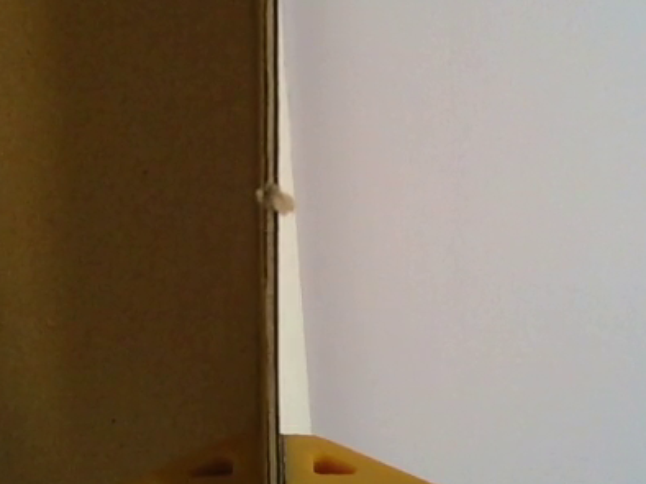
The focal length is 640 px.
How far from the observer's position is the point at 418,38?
1.581 feet

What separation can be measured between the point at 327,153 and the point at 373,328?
5.96 inches

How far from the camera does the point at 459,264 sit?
0.51m

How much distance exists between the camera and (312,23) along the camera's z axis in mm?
495

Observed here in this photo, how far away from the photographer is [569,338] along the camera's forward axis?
0.51 meters

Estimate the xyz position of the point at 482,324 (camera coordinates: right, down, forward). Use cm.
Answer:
(12.6, 6.5, 52.0)

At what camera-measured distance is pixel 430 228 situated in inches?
20.19

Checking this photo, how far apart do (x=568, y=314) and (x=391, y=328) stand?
137mm

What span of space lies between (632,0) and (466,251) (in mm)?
209

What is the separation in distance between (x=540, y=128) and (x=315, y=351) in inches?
10.10

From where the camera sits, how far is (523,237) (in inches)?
19.61

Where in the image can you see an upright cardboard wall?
(28, 164)

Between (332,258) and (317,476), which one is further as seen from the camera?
(332,258)

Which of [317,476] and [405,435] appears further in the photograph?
[405,435]

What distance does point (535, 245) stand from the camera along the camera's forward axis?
1.632 ft

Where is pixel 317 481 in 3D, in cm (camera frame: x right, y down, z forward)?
(-0.1, 2.8, 7.7)

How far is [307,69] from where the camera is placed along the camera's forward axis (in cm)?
50.5
